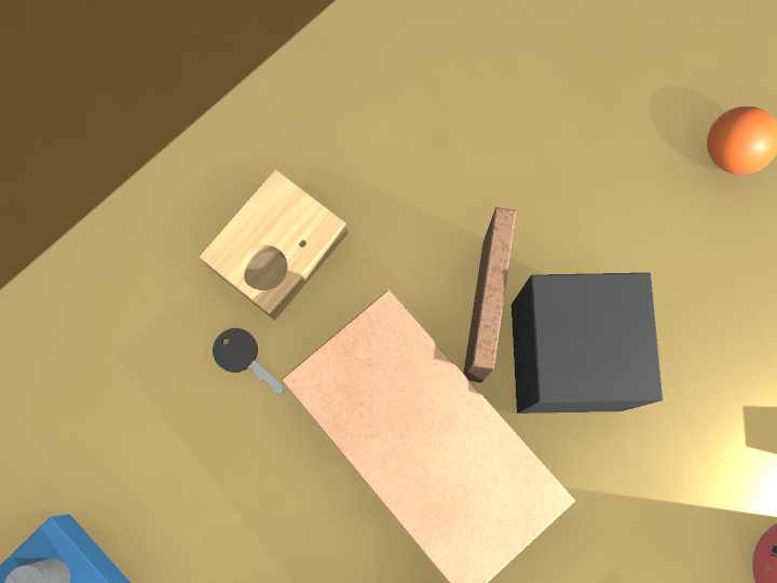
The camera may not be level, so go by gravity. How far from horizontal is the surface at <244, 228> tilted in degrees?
0
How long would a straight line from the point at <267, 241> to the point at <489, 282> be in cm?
13.5
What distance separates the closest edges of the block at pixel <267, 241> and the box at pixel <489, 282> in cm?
8.1
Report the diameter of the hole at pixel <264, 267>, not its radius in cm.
2.7
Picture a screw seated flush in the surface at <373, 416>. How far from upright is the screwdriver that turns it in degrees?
0
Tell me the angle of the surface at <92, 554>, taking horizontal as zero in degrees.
90
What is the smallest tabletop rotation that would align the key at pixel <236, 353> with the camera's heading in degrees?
62
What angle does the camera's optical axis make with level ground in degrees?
77
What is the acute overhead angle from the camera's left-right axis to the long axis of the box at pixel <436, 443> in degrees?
49
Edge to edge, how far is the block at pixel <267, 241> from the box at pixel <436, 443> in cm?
3.9
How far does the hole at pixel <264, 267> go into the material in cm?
1.6
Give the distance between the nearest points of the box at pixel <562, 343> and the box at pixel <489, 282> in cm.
1.1
